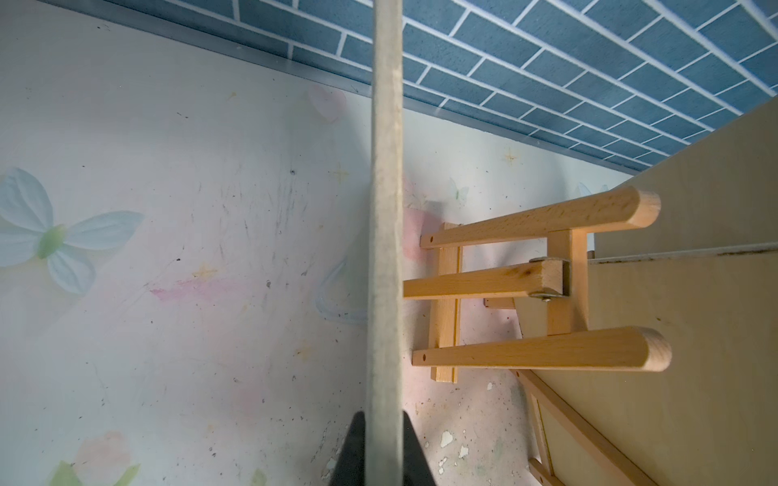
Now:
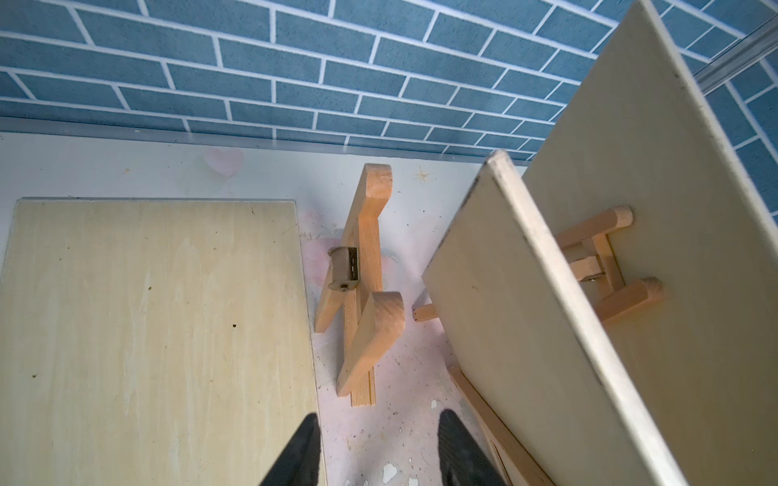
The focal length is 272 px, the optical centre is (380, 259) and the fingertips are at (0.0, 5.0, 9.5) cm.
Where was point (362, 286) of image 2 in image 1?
[573, 304]
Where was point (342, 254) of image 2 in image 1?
[548, 265]
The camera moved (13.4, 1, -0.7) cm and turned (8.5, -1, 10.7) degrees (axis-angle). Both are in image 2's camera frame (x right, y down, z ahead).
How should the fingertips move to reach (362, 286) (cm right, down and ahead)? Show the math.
In image 1: (573, 304)
Lens distortion: small
With the camera's turn undone = (573, 304) rotated by (-8.5, 1, -10.7) degrees = (595, 308)
Parallax in x = 595 - 362 = 233 px
Pixels from centre = 595 - 380 = 215 px
Depth = (focal length * move right - pixels from centre * move ahead) / parallax = (272 * 13.4 - 215 * (-0.7)) / 233 = (3644.8 - (-150.5)) / 233 = 3795.3 / 233 = 16.3 cm
Right of the camera = (x - centre x) * depth / focal length = (362 - 380) * 16.3 / 272 = -1.1 cm
Down from the camera = (y - centre y) * depth / focal length = (286 - 259) * 16.3 / 272 = 1.6 cm
From the fingertips = (right, down, depth) - fingertips = (-1.1, 1.6, 16.3) - (0.0, 5.0, 9.5) = (-1.1, -3.4, 6.8) cm
If I closed now, would that point be between the fingertips? no
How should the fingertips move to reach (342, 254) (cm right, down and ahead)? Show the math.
In image 1: (548, 265)
Lens distortion: small
With the camera's turn undone = (548, 265) rotated by (-8.5, 1, -10.7) degrees = (558, 273)
Parallax in x = 558 - 342 = 216 px
Pixels from centre = 558 - 380 = 178 px
Depth = (focal length * move right - pixels from centre * move ahead) / parallax = (272 * 13.4 - 178 * (-0.7)) / 216 = (3644.8 - (-124.6)) / 216 = 3769.4 / 216 = 17.5 cm
Right of the camera = (x - centre x) * depth / focal length = (342 - 380) * 17.5 / 272 = -2.4 cm
Down from the camera = (y - centre y) * depth / focal length = (254 - 259) * 17.5 / 272 = -0.3 cm
From the fingertips = (right, down, depth) - fingertips = (-2.4, -0.3, 17.5) - (0.0, 5.0, 9.5) = (-2.4, -5.3, 8.0) cm
If I closed now, would that point be between the fingertips? no
